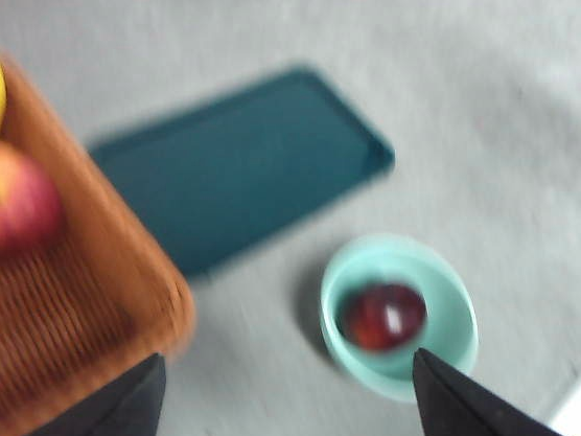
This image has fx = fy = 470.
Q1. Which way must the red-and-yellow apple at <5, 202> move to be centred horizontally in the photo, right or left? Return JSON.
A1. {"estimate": "right"}

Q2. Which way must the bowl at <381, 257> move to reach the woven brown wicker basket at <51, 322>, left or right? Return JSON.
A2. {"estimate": "left"}

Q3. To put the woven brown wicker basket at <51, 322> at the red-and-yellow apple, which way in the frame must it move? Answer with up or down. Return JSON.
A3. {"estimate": "up"}

